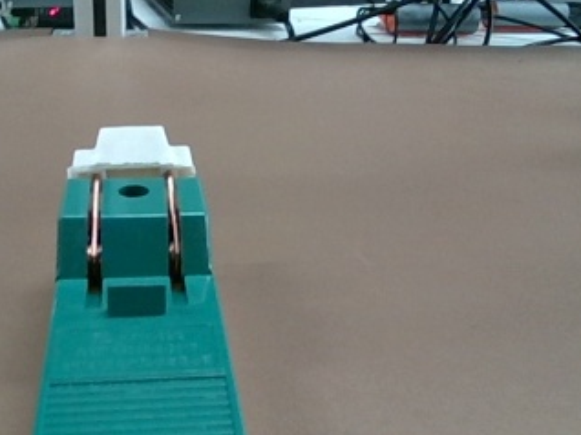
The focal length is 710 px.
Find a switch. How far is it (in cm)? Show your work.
Pixel: (137, 379)
Endpoints: (46, 356), (229, 356)
Span in the image = 229 - 46 = 183 px
Physical span: about 4.0 cm
Depth = focal length * physical span / span in the image = 710 * 4.0 / 183 = 15.5 cm
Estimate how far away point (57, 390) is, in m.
0.15
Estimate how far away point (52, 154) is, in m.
0.35
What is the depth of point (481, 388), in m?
0.20
